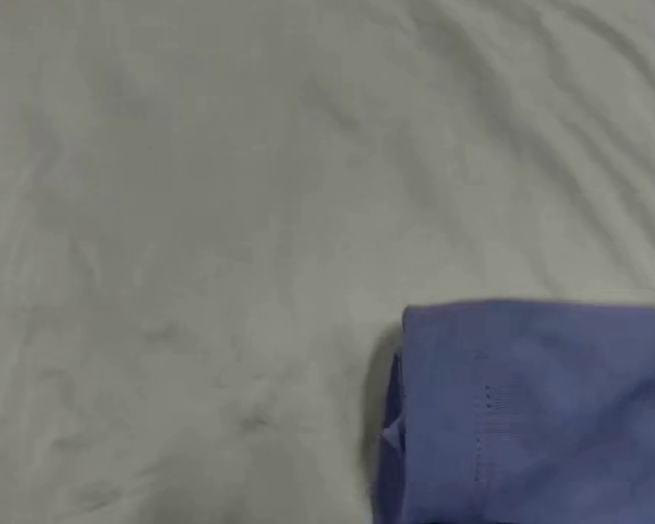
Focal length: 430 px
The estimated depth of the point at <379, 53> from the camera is 22 cm.
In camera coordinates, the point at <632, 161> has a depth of 17 cm.
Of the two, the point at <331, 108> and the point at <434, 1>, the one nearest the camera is the point at <331, 108>.
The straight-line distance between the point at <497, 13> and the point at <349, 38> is 10 cm.
